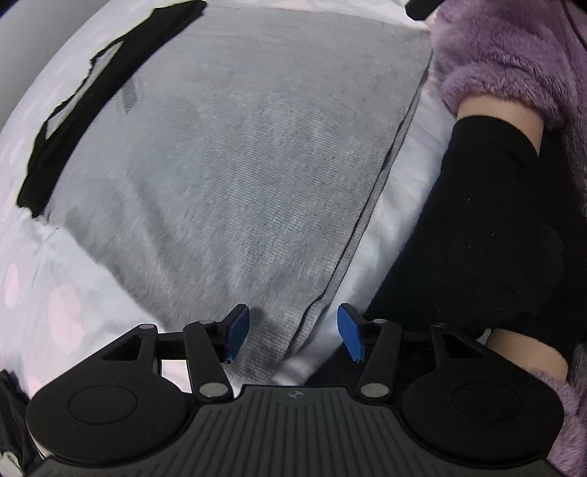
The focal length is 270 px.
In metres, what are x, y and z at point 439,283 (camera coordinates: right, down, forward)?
(0.078, 0.020, 0.132)

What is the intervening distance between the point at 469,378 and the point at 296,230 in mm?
130

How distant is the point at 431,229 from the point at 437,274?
3.0 cm

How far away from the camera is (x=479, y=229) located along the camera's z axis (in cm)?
13.0

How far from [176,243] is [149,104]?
6.92 inches

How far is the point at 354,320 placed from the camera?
11.5cm

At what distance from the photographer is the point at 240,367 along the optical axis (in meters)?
0.154

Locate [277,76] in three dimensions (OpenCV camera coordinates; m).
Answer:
(-0.016, -0.151, 0.210)

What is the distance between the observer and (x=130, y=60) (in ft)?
0.882

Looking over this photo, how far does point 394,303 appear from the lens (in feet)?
0.463

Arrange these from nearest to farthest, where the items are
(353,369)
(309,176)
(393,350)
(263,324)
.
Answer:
(393,350) < (353,369) < (263,324) < (309,176)

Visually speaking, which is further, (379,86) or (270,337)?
(379,86)

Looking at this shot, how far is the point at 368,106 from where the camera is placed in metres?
0.185

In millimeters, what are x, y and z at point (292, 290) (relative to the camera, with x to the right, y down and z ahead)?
(-1, 26, 160)

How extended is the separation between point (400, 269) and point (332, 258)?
41 millimetres

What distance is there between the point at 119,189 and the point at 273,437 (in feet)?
0.806

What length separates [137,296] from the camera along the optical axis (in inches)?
7.04

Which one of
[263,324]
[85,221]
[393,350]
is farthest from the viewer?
[85,221]

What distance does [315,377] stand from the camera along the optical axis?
14.6 cm

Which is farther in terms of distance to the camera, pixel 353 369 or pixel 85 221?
pixel 85 221

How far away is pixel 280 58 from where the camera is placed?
0.711ft

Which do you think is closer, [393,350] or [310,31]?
[393,350]

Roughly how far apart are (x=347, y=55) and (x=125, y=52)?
1.115ft
